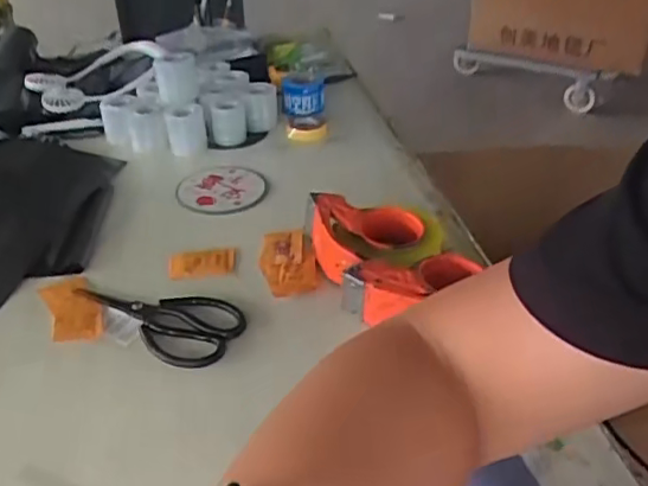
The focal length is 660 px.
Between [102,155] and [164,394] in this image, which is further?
[102,155]

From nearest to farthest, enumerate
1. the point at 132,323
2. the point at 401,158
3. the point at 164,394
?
the point at 164,394 → the point at 132,323 → the point at 401,158

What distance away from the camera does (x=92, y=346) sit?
0.737 metres

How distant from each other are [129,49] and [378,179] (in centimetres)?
69.7

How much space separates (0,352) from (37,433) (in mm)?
136

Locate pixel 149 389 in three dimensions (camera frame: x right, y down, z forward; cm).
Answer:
(-18.0, 15.1, 67.9)

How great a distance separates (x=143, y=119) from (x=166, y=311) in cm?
48.1

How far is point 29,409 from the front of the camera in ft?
2.133

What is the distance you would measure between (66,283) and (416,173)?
22.01 inches

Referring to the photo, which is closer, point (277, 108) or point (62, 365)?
point (62, 365)

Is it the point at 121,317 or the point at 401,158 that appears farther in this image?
the point at 401,158

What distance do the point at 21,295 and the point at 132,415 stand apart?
0.914 feet

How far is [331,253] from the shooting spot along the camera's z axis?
805mm

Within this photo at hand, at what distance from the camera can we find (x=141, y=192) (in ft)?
3.357

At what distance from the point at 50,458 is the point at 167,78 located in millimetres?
816

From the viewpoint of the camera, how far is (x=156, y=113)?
1.166 metres

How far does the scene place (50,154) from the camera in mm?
1140

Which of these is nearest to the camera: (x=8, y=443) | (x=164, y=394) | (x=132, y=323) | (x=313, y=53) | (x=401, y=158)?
(x=8, y=443)

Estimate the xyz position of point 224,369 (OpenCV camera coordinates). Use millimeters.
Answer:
(-106, 134, 701)

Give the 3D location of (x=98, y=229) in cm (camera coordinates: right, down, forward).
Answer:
(-31.1, -1.9, 90.4)

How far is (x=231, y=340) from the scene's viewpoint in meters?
0.728

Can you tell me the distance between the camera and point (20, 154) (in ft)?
3.693

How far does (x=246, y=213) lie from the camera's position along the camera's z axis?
1008 mm
